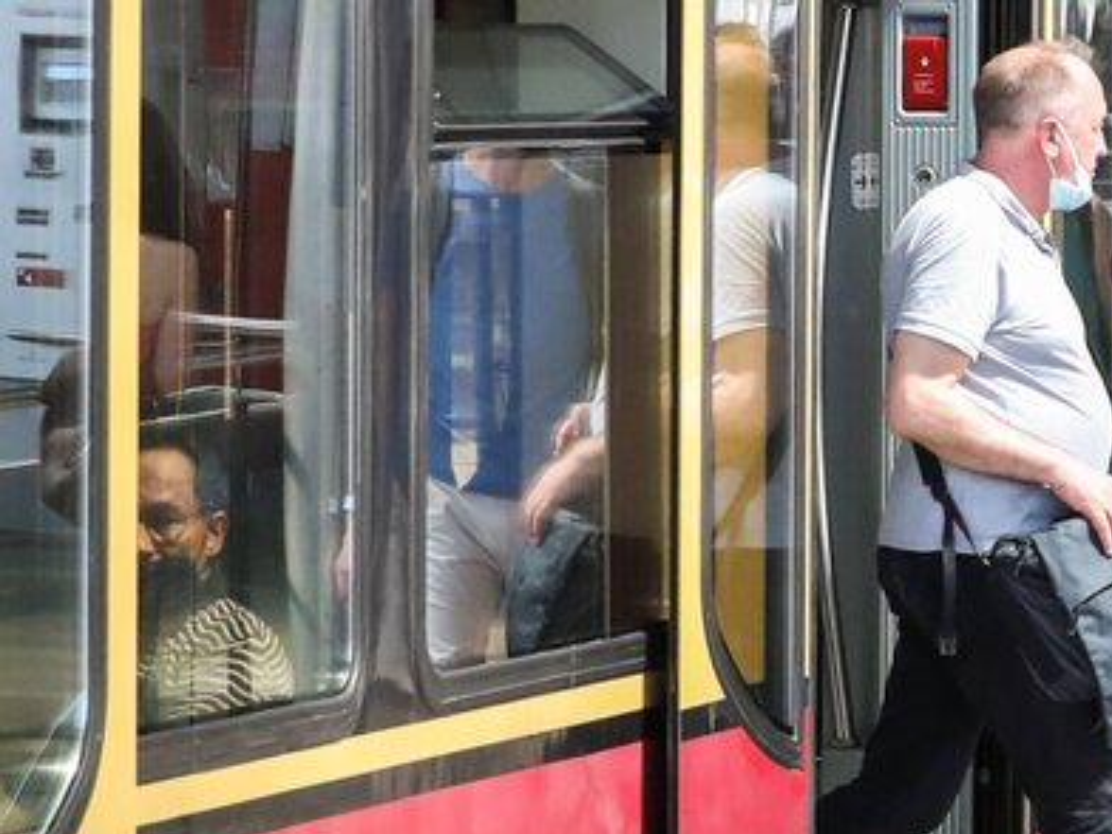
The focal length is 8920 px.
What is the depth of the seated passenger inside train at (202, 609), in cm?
926.1
